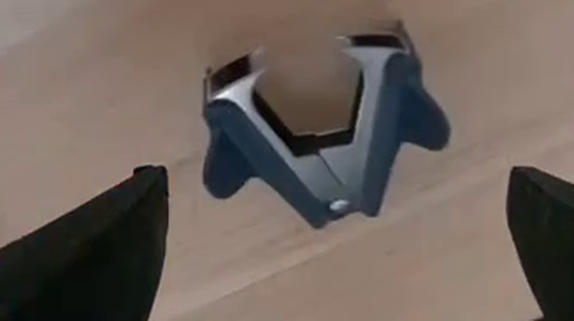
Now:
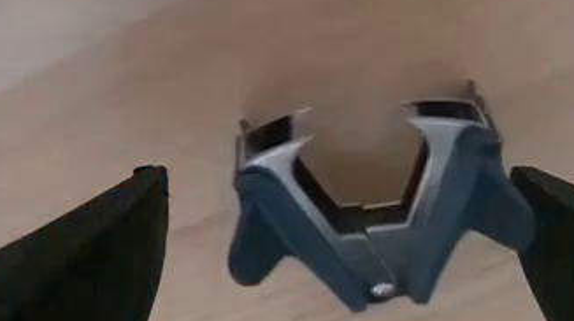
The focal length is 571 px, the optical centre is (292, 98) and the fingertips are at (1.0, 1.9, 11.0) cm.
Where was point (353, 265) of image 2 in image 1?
[312, 185]
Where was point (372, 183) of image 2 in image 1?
[321, 111]
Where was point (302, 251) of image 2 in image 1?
[267, 174]
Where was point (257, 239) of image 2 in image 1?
[226, 159]
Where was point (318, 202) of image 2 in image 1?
[277, 130]
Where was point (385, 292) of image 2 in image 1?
[341, 208]
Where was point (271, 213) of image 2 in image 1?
[237, 138]
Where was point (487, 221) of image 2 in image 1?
[416, 132]
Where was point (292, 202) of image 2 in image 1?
[255, 131]
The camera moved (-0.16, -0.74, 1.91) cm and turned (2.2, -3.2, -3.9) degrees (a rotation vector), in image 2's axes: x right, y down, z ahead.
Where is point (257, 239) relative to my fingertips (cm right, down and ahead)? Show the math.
In image 1: (226, 159)
Lens distortion: small
Corrected for the turn = (226, 159) rotated by (-2.2, 3.2, 3.9) degrees = (253, 177)
Parallax in y = 177 - 239 = -62 px
Pixels from centre = 177 - 98 = 79 px
Depth = (focal length * move down - pixels from centre * move ahead) / parallax = (571 * (-0.74) - 79 * 1.91) / (-62) = (-422.54 - 150.89) / (-62) = -573.43 / (-62) = 9.2 cm
Right of the camera = (x - centre x) * depth / focal length = (257 - 292) * 9.2 / 571 = -0.6 cm
Down from the camera = (y - centre y) * depth / focal length = (239 - 98) * 9.2 / 571 = 2.3 cm
From the fingertips = (right, down, depth) - fingertips = (-0.6, 2.3, 9.2) - (1.0, 1.9, 11.0) = (-1.6, 0.4, -1.8) cm
Would the fingertips close on that exact spot? yes
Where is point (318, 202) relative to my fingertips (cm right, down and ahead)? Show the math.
In image 1: (277, 130)
Lens distortion: small
Corrected for the turn = (277, 130) rotated by (-2.2, 3.2, 3.9) degrees = (306, 152)
Parallax in y = 152 - 202 = -50 px
Pixels from centre = 152 - 98 = 54 px
Depth = (focal length * move down - pixels from centre * move ahead) / parallax = (571 * (-0.74) - 54 * 1.91) / (-50) = (-422.54 - 103.14) / (-50) = -525.68 / (-50) = 10.5 cm
Right of the camera = (x - centre x) * depth / focal length = (318 - 292) * 10.5 / 571 = 0.5 cm
Down from the camera = (y - centre y) * depth / focal length = (202 - 98) * 10.5 / 571 = 1.9 cm
From the fingertips = (right, down, depth) - fingertips = (0.5, 1.9, 10.5) - (1.0, 1.9, 11.0) = (-0.5, 0.0, -0.5) cm
Would the fingertips close on that exact spot? yes
